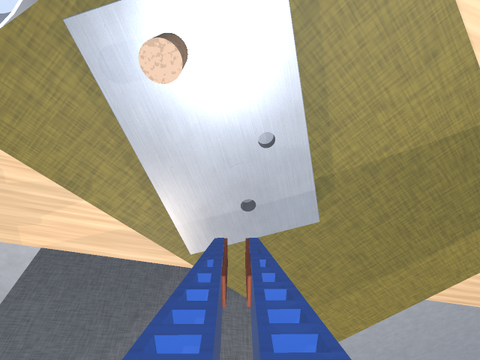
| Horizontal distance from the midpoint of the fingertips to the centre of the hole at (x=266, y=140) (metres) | 0.028 |
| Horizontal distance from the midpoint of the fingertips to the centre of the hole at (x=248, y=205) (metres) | 0.056 |
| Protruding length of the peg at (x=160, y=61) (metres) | 0.032 |
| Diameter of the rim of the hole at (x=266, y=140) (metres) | 0.012 |
